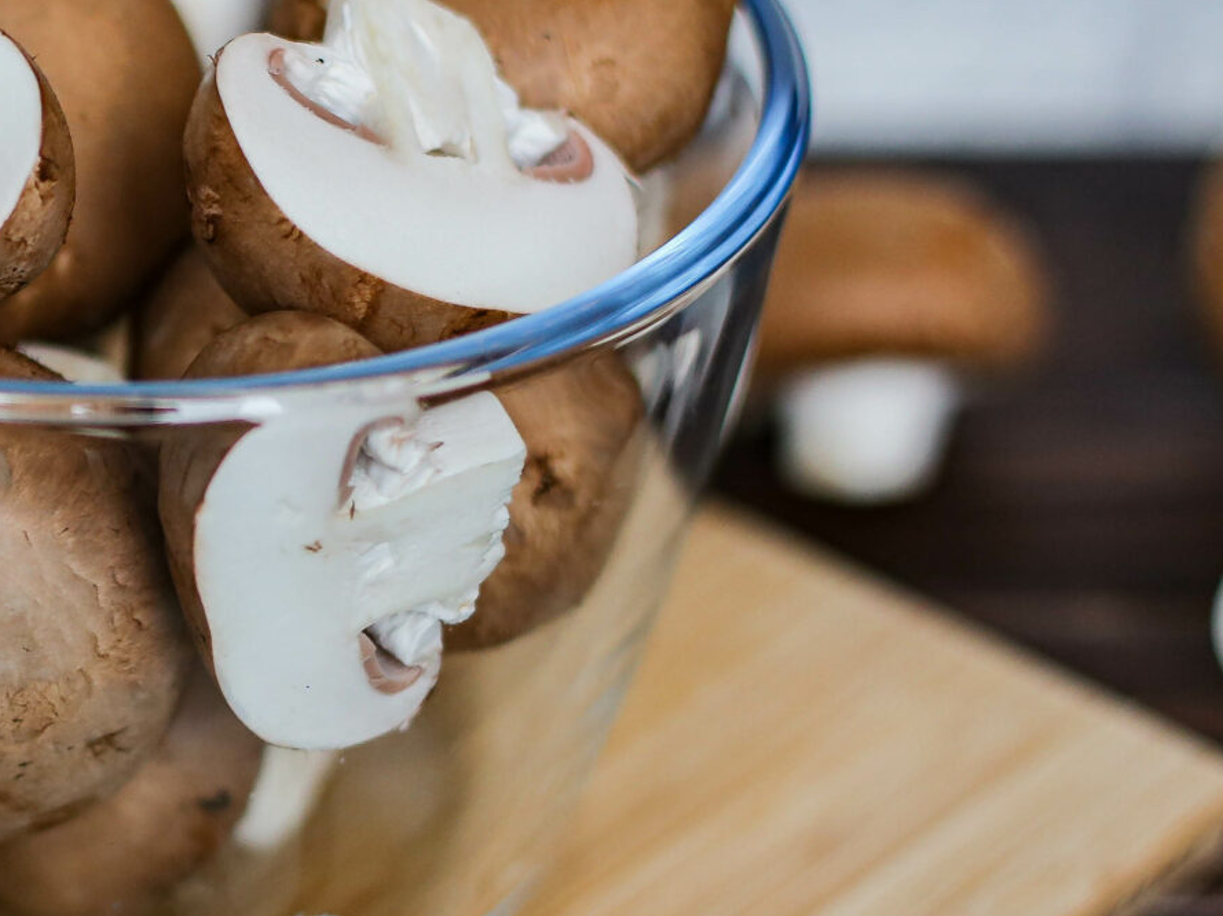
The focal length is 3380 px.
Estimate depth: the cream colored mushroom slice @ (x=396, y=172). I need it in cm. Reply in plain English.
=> 32.9 cm.
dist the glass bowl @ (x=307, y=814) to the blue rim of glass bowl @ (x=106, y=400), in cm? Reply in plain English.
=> Close to 6.9 cm.
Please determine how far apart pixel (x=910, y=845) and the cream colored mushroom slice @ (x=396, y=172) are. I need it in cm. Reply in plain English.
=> About 12.6 cm, straight-line.
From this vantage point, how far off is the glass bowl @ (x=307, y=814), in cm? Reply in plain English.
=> Looks like 35.3 cm.
